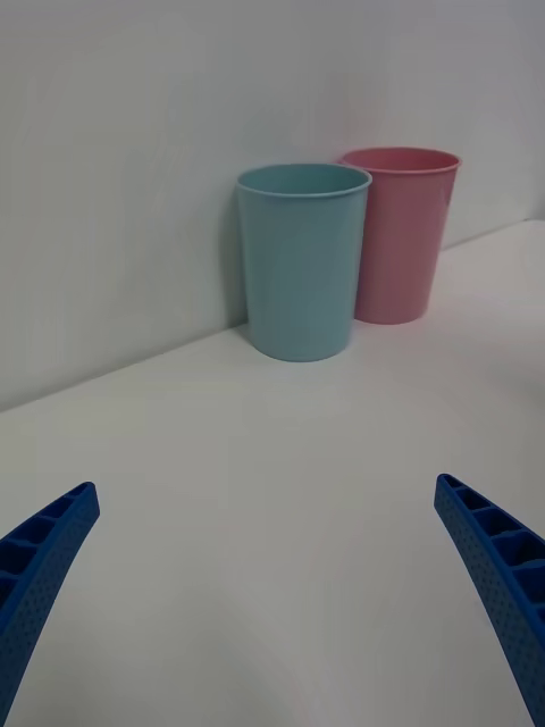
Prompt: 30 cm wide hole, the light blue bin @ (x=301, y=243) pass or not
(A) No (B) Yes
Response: B

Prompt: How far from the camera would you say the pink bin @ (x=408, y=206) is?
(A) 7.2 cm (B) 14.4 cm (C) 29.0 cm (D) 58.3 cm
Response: D

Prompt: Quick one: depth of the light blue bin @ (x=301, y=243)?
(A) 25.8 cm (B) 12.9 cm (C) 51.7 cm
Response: C

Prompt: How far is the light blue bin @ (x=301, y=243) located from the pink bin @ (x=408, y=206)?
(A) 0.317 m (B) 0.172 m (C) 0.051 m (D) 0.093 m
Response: B

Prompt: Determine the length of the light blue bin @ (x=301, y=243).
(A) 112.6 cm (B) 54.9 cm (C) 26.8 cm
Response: C

